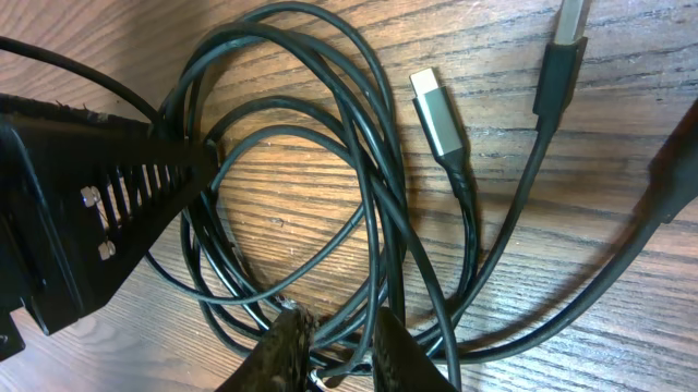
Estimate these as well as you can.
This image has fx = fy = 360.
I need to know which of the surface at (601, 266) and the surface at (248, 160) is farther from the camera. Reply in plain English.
For the surface at (601, 266) versus the surface at (248, 160), the deeper object is the surface at (248, 160).
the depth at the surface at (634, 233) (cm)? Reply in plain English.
The surface at (634, 233) lies at roughly 9.7 centimeters from the camera.
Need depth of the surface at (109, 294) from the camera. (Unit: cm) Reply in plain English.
The distance from the camera to the surface at (109, 294) is 12.4 centimeters.
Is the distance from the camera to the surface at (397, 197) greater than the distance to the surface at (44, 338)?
No
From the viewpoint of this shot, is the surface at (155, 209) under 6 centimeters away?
No
